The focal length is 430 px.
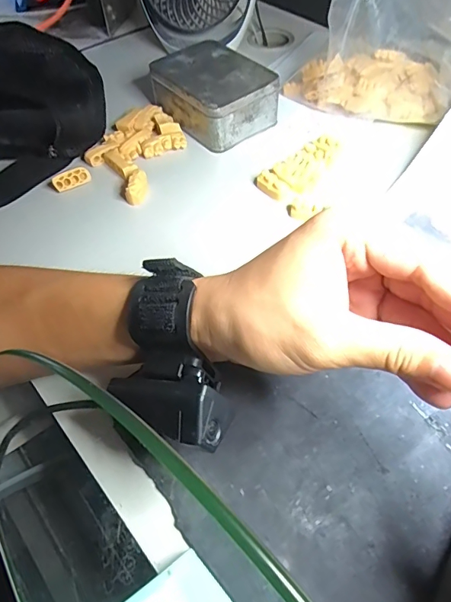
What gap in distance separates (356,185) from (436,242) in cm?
8.9

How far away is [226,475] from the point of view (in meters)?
0.260

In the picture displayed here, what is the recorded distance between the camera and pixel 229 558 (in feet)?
0.777

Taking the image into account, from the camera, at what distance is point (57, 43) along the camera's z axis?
44.5 cm

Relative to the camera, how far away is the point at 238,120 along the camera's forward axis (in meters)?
0.444

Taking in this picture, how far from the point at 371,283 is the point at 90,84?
389 millimetres

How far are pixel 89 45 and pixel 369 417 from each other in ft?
1.997

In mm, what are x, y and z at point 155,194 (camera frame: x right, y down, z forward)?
(-74, -111, 453)

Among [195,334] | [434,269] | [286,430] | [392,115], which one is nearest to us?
[195,334]

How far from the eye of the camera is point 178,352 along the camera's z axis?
0.744 ft

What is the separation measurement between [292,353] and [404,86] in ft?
1.456

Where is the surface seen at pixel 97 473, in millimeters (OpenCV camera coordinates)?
(-80, 107, 269)

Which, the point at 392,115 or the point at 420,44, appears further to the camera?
the point at 392,115

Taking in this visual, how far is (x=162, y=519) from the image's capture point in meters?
0.253

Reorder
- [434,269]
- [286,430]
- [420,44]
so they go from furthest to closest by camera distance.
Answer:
1. [420,44]
2. [434,269]
3. [286,430]

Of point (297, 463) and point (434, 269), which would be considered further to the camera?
point (434, 269)

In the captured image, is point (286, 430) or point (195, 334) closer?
point (195, 334)

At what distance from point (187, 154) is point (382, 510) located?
373 millimetres

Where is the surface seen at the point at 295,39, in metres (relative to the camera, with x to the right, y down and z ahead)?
(0.098, -0.366, 0.606)

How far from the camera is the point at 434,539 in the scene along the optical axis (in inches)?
9.47

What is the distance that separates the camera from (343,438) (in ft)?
0.903

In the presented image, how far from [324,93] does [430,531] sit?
0.425 metres

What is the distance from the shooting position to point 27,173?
426 millimetres
